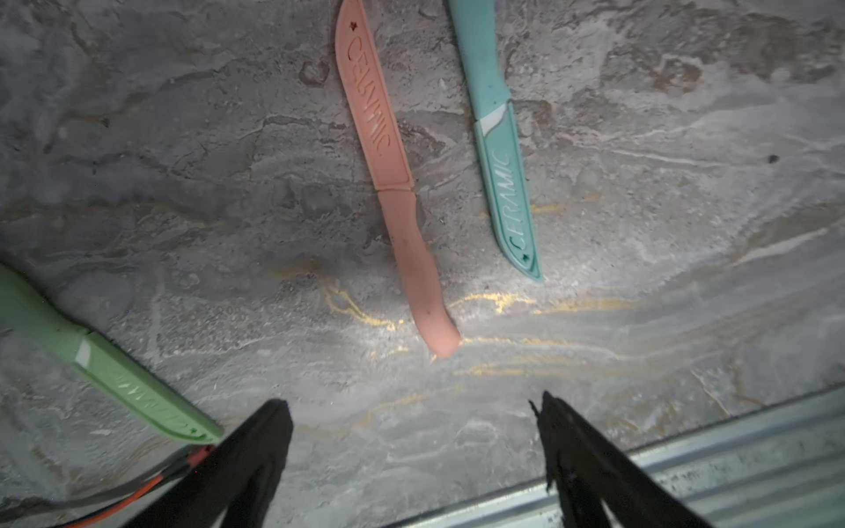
Operator: Suppose the teal knife at column 491, row 108 is dragged straight away from the salmon-pink fruit knife at column 359, row 64. Which way does it move in the camera's view, right or left?
Robot: right
Operator: Making a two-panel strip of the salmon-pink fruit knife at column 359, row 64 and the teal knife at column 491, row 108 arranged as they are in the photo, which panel goes on the left, the teal knife at column 491, row 108 or the salmon-pink fruit knife at column 359, row 64?
Robot: the salmon-pink fruit knife
